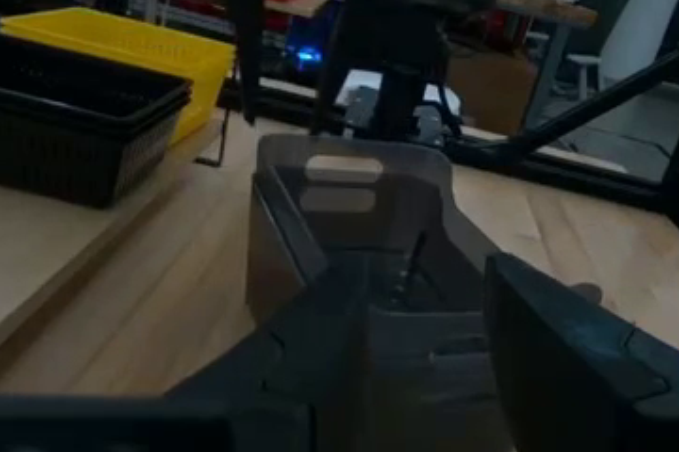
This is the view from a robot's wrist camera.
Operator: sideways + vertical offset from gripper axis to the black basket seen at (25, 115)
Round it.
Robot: left by 21 cm; down by 3 cm
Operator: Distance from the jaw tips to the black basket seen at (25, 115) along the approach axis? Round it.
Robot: ~24 cm
